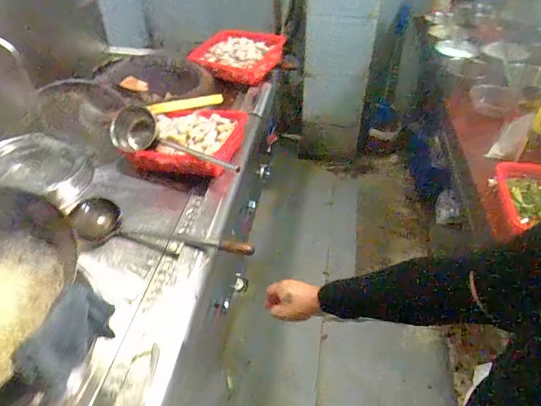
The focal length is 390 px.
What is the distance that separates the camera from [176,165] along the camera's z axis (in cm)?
112.4

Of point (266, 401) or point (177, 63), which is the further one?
point (177, 63)

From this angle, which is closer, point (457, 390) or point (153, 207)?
point (153, 207)

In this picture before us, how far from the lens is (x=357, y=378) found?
146.5cm

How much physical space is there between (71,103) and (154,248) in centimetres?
67.9

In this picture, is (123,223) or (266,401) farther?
(266,401)

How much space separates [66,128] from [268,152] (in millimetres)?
856

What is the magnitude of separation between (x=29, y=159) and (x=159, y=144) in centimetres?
41.1

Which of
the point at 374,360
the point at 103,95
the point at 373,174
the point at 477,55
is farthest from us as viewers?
the point at 373,174

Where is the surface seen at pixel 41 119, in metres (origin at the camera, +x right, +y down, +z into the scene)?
(-0.668, -0.245, 1.143)

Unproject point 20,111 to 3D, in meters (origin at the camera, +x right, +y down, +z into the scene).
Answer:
(-0.720, -0.263, 1.130)

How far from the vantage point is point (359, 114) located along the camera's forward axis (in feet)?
7.11

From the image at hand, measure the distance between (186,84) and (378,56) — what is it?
1000mm

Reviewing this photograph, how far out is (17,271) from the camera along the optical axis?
2.494 ft

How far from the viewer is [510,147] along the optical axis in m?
1.22

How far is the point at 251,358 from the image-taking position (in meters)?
1.45

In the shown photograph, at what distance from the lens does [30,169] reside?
1.19 meters

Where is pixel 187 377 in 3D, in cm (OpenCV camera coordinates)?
(-29.2, 61.4, 137.5)

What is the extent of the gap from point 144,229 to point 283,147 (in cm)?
98.1

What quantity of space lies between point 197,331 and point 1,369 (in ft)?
2.71

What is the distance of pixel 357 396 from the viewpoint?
1.45 metres

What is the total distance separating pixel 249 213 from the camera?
5.450ft

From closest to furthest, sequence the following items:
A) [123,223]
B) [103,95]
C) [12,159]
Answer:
[123,223], [12,159], [103,95]
